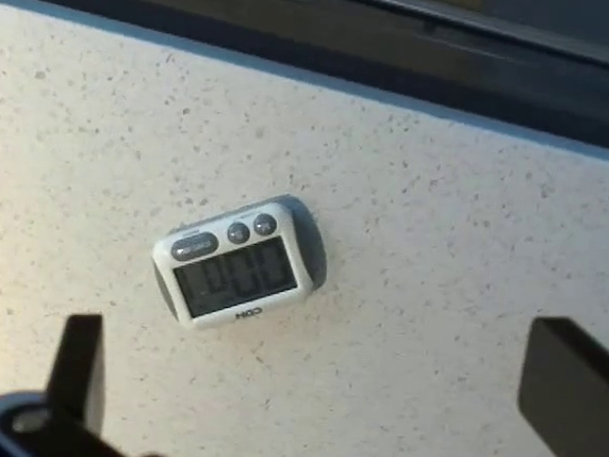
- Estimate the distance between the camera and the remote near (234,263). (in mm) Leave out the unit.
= 433
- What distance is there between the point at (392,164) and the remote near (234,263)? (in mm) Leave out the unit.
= 100
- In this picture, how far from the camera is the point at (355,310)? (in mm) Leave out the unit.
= 467
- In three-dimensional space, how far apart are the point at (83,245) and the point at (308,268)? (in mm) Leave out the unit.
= 128
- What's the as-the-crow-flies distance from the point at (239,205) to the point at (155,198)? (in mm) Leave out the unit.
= 46
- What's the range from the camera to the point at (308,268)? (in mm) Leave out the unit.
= 439
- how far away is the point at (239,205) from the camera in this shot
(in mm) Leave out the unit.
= 435
